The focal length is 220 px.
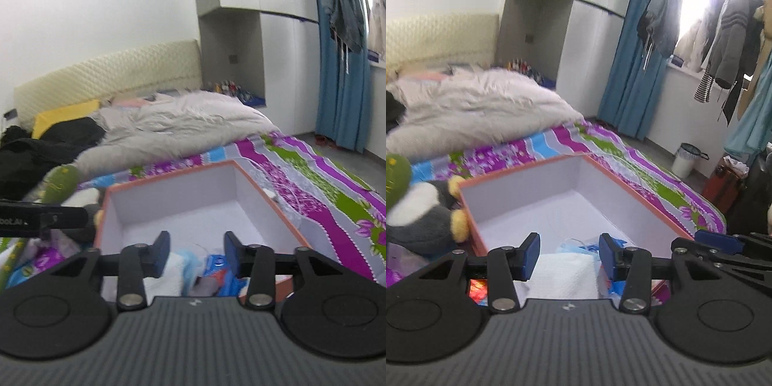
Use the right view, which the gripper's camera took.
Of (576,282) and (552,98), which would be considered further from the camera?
(552,98)

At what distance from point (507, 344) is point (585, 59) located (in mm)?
2207

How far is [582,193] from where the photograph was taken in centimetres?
58.2

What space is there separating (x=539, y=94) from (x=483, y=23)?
1.11m

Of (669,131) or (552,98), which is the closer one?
(552,98)

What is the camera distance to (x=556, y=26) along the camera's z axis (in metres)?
1.53

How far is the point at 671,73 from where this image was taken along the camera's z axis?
186.9 cm

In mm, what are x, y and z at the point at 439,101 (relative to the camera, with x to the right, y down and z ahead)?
(-575, -379, 729)

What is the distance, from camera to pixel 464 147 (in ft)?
1.90

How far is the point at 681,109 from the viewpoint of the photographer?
1.97 m

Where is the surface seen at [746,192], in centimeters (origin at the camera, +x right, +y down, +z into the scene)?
(119.4, 0.5, 125.4)

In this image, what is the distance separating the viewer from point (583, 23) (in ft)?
5.01

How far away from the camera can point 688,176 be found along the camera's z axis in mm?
2024

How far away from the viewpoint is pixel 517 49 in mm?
1709

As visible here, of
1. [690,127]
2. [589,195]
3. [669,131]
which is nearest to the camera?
[589,195]

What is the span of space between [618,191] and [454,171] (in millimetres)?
436

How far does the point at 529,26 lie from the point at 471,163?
1.82 metres

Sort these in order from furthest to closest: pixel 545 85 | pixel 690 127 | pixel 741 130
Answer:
pixel 690 127
pixel 545 85
pixel 741 130

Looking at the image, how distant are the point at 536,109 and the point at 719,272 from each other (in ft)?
3.03

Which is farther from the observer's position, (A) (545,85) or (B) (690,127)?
(B) (690,127)

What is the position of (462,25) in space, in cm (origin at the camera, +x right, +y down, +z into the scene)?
(-91.8, -133.8, 120.4)

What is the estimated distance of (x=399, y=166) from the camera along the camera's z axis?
30.6 centimetres

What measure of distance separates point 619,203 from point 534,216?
19.4cm
